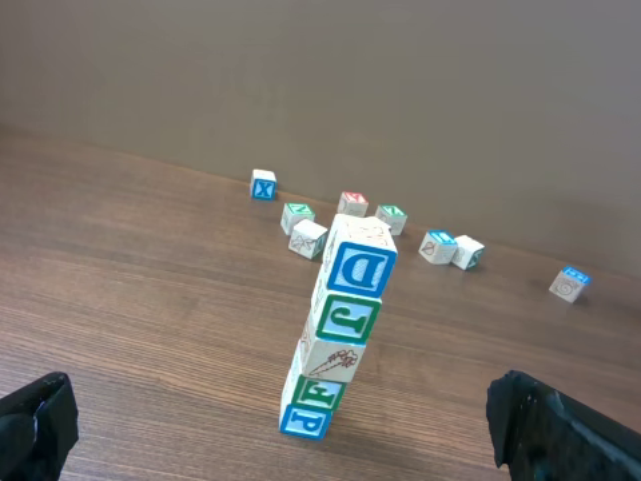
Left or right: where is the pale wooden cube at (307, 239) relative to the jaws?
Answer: Right.
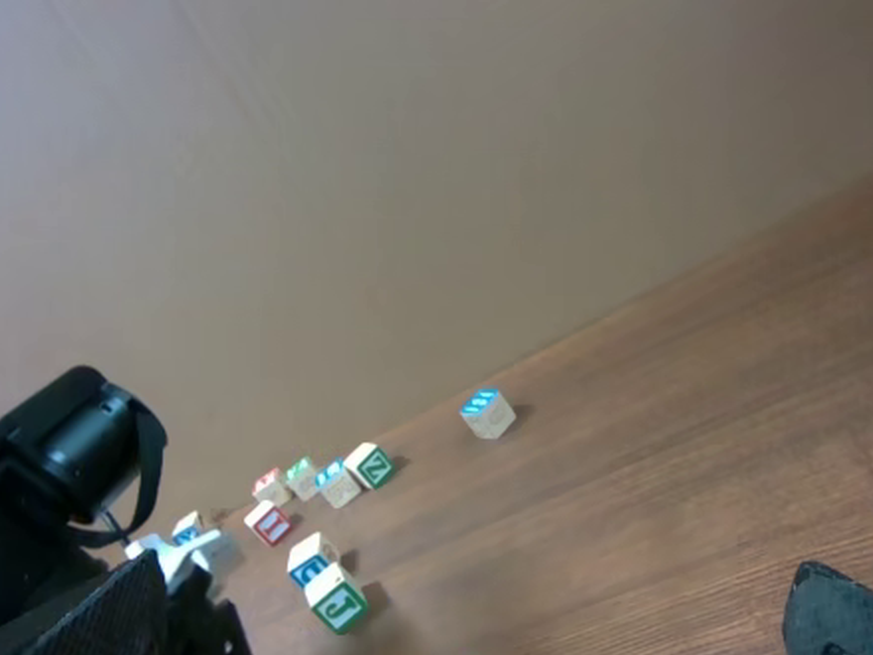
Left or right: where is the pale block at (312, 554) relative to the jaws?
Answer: Left.
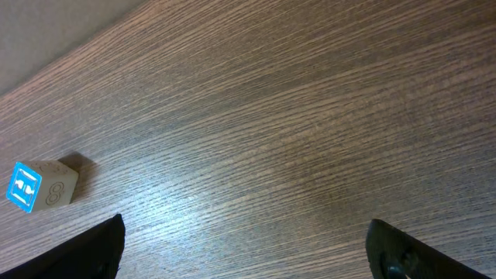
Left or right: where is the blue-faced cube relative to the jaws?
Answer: Left.
